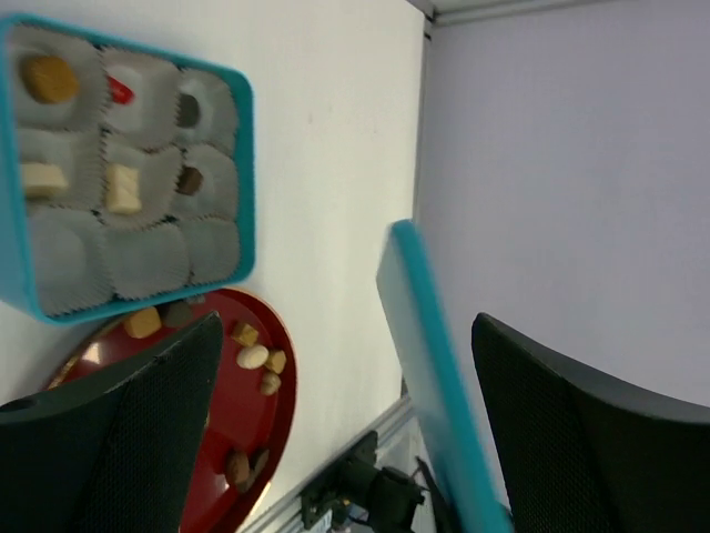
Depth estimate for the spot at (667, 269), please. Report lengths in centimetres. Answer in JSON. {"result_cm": 67.2}
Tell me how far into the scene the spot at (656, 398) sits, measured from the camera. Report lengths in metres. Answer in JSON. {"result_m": 0.078}
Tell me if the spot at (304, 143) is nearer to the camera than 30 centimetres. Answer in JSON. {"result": false}
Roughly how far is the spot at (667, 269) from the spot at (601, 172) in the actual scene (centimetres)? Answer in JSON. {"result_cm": 18.1}
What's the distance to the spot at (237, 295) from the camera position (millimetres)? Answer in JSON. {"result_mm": 453}
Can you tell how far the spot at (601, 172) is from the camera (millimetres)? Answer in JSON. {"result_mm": 700}
